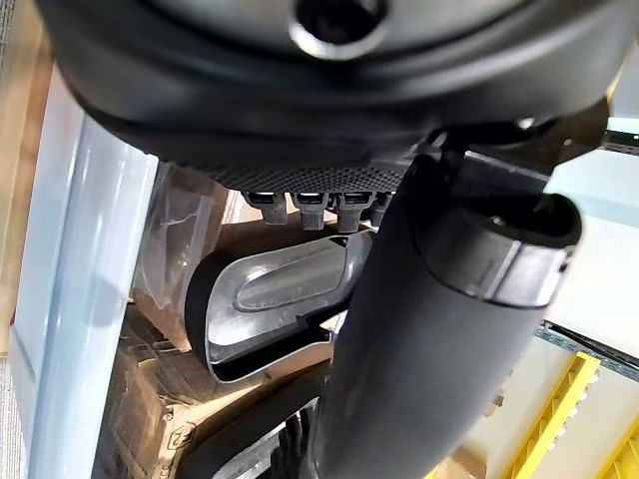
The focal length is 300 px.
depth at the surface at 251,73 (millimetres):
50
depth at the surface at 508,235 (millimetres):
61
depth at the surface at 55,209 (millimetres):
222
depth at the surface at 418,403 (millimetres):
81
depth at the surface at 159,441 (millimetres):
295
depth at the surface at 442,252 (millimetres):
69
